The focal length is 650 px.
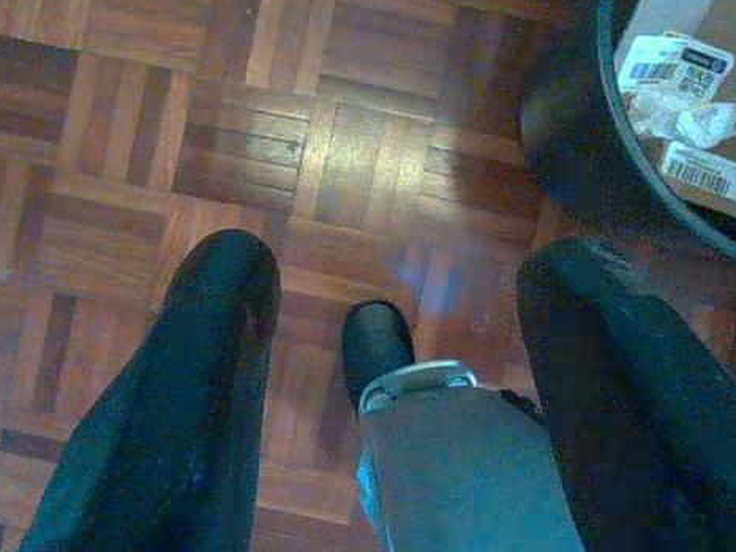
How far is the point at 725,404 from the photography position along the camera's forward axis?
6.3 cm

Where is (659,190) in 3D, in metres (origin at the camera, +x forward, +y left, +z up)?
(0.356, -0.162, 0.048)

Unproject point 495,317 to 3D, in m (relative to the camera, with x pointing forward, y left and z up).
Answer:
(0.666, -0.130, -0.041)

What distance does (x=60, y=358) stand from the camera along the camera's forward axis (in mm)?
662

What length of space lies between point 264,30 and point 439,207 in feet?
0.841

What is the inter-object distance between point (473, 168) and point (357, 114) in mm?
131

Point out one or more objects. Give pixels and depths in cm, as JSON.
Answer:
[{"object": "parquet floor", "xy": [160, 111], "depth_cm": 64.6}]

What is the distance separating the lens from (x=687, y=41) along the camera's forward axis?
1.652 feet

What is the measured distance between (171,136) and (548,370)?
0.618m

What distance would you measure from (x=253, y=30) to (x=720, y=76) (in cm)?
43.2

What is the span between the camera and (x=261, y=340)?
0.087m

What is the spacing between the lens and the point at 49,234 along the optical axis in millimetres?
653

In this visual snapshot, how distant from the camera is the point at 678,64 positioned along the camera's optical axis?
1.695ft

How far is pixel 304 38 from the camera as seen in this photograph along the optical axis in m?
0.642

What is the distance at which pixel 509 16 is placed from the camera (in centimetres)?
64.5
